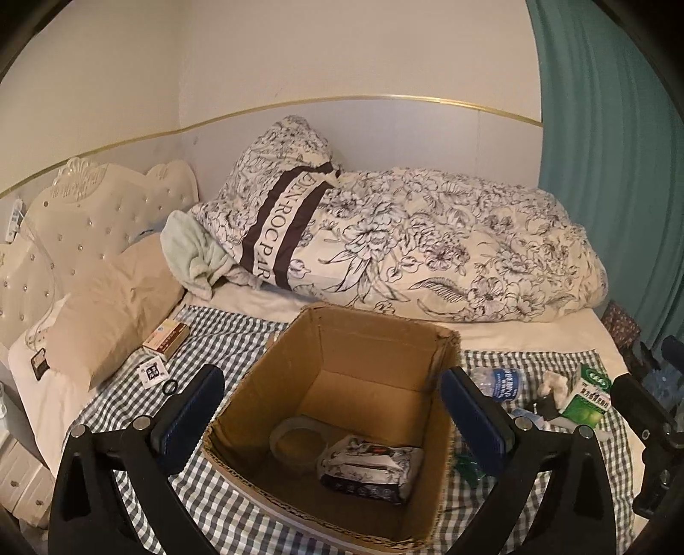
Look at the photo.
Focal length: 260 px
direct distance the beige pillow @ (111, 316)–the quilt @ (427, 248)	75.2 cm
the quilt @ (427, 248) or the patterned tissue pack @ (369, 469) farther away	the quilt
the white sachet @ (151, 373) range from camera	44.4 cm
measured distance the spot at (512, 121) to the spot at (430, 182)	69.1 cm
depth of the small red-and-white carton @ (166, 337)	51.3 cm
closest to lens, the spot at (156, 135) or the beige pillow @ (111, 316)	the beige pillow @ (111, 316)
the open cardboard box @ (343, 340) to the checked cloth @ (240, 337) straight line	25.1 cm
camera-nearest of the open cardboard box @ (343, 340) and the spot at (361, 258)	the open cardboard box @ (343, 340)
